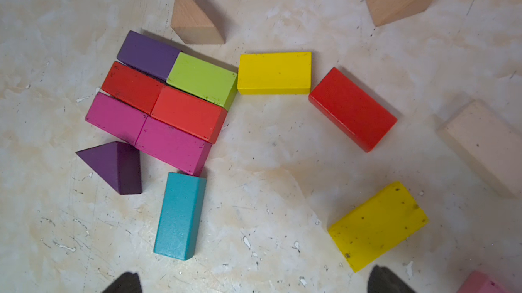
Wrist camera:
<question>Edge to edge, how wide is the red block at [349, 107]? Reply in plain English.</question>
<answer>3.2cm wide.</answer>
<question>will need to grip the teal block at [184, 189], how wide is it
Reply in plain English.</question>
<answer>That'd be about 3.2cm.</answer>
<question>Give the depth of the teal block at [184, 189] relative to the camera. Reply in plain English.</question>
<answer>It's roughly 21.3cm from the lens.</answer>
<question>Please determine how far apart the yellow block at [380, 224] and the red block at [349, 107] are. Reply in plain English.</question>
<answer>That's roughly 8.1cm.</answer>
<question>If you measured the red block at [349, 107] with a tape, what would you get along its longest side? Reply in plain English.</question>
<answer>6.0cm or so.</answer>
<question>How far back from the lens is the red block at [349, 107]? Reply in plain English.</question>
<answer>I'd say 19.9cm.</answer>
